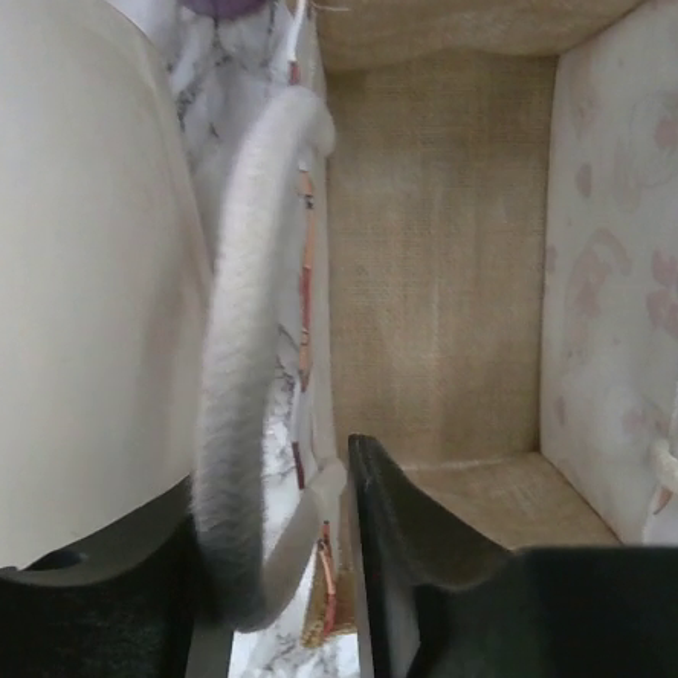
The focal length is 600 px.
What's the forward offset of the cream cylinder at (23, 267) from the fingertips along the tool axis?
1.1 centimeters

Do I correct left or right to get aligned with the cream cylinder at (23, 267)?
Left

